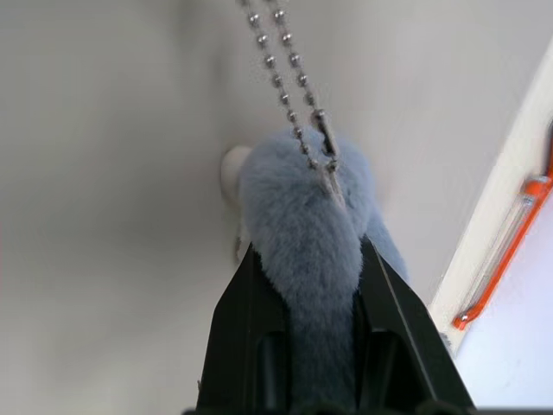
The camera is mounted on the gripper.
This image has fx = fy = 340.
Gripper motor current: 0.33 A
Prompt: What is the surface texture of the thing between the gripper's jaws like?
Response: soft and fuzzy

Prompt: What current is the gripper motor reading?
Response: 0.33 A

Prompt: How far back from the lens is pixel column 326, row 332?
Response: Approximately 6.2 cm.

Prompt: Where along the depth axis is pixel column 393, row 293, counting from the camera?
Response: Approximately 6.4 cm.

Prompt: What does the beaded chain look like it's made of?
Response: silvery metal

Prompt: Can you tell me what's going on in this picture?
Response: A black gripper is around a fuzzy blue-grey plush with a ball chain, above a pale surface, with an orange and clear object off to the right.

